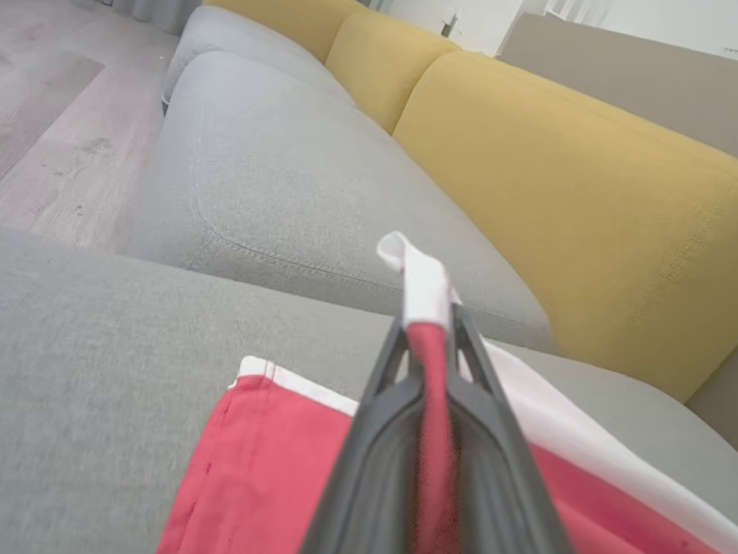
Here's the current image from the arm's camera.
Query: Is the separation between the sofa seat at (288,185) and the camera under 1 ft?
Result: no
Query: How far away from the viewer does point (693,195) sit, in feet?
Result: 2.2 ft
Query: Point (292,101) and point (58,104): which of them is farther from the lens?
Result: point (58,104)
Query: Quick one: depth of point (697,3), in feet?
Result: 4.5 ft
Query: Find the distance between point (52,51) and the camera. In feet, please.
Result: 6.2 ft
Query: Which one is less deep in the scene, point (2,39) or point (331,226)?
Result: point (331,226)
